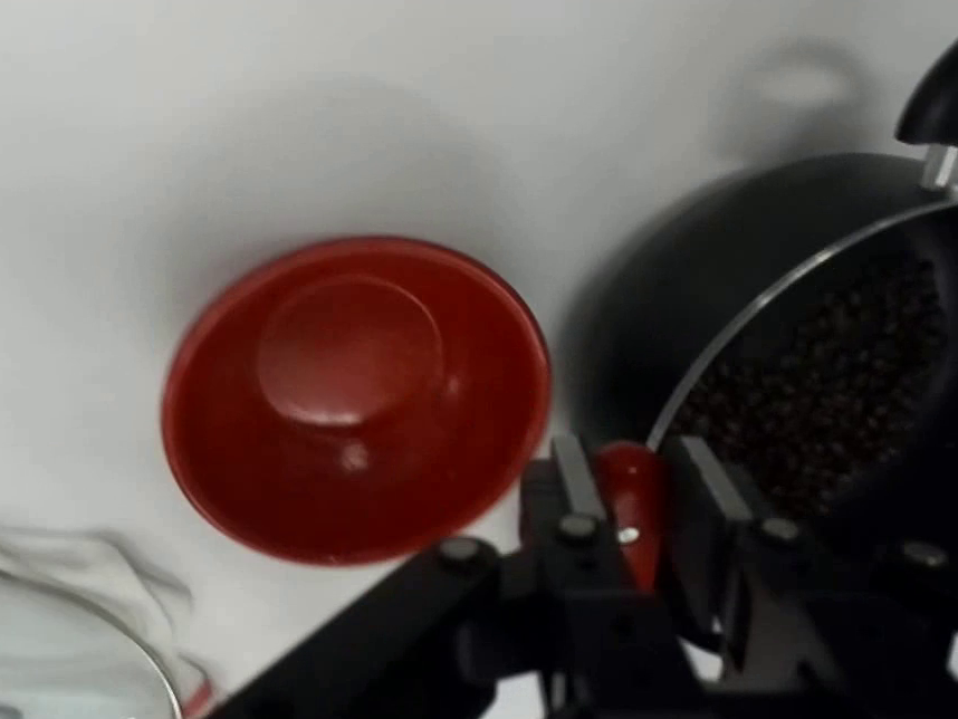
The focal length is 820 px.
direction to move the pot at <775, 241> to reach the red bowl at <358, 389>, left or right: left
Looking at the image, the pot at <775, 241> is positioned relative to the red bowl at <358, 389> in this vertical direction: up.
